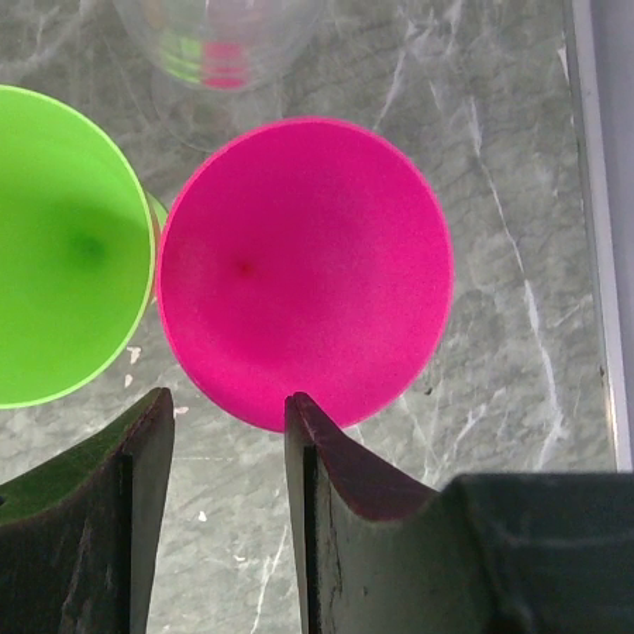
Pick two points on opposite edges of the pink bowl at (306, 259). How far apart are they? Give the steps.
Actual size ≈ 8.3 cm
Opposite edges: (156, 283), (453, 264)
Size in the image = sqrt((453 - 156)^2 + (283 - 264)^2) = 298 px
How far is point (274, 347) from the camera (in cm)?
18.2
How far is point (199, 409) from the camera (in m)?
0.32
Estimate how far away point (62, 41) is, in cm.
28.8
